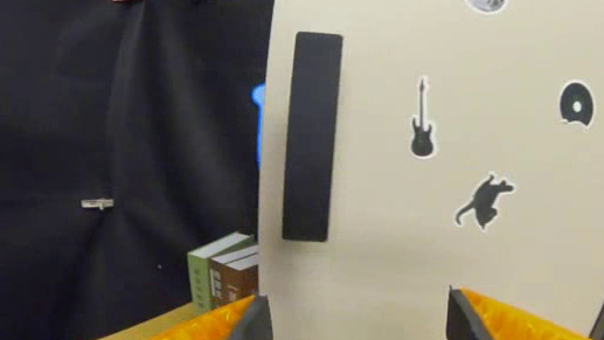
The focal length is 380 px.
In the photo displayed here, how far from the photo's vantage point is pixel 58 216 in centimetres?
90.3

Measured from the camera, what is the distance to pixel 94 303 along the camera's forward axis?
98.3cm

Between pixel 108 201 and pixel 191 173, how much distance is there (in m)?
0.30

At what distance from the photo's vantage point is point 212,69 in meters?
0.98

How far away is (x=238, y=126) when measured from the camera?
967mm

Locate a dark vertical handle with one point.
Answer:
(311, 137)

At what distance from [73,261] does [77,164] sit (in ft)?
1.04

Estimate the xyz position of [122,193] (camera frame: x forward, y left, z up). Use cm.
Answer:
(104.7, 53.4, -8.7)

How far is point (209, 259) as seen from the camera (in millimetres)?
620

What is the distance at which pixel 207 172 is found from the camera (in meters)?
1.00

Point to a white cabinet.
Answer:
[455,172]

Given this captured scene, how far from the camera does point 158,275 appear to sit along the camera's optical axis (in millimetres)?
1058

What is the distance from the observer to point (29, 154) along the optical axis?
2.665 ft

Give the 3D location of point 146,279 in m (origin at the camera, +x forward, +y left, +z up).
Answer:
(1.047, 0.474, -0.381)

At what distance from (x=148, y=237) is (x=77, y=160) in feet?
1.07

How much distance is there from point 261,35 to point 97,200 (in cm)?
71.0
